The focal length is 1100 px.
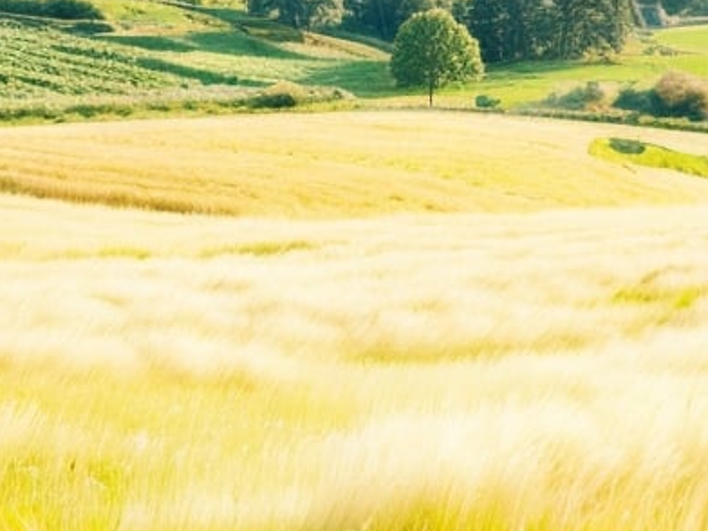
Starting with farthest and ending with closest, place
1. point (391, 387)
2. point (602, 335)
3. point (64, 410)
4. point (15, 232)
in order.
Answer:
point (15, 232) → point (602, 335) → point (391, 387) → point (64, 410)

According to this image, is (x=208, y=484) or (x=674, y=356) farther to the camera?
(x=674, y=356)

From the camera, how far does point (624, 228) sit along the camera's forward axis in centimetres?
3109

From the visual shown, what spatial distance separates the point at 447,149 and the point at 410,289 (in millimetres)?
48177

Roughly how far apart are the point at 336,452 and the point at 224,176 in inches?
1923

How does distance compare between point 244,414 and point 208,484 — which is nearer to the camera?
point 208,484

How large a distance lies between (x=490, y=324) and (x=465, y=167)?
1902 inches

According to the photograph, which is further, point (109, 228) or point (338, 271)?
point (109, 228)

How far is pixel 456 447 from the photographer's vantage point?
3.31 m

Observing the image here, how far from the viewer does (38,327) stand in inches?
391

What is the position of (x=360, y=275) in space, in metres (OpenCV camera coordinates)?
(0.11, 0.17, 19.21)

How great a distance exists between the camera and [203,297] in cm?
1487

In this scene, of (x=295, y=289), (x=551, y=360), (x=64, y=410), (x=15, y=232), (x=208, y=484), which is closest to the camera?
(x=208, y=484)

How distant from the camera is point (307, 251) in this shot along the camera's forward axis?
27121 mm

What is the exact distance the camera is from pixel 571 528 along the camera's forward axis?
109 inches

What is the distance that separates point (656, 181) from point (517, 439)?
201 ft

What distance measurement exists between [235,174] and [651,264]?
120 feet

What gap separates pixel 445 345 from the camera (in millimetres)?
11246

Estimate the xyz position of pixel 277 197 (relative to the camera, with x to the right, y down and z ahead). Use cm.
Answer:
(-342, -304, 4941)

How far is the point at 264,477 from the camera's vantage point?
3.84 meters

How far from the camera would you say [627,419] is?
4.20 meters

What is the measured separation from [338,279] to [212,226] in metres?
20.6

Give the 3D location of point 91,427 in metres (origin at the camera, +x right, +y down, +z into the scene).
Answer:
(-1.30, 0.80, 5.57)
